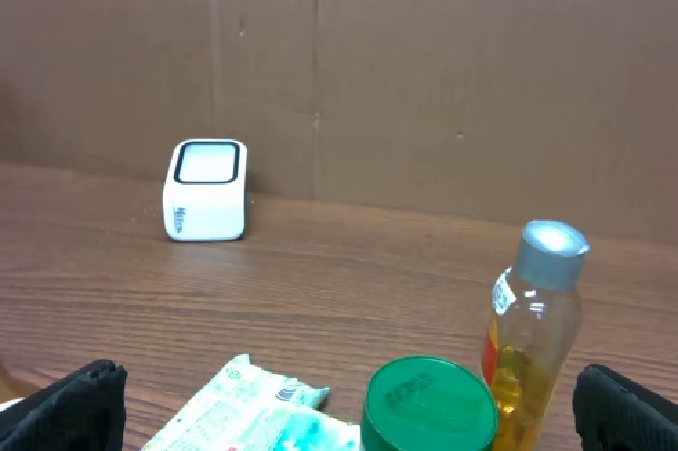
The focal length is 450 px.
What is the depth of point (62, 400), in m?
0.076
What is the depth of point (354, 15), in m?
0.543
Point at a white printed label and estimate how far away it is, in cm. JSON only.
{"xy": [504, 297], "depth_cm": 22.9}
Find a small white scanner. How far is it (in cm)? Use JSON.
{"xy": [203, 193], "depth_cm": 50.0}
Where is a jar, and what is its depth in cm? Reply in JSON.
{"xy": [430, 410], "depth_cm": 20.9}
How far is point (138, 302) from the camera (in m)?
0.409
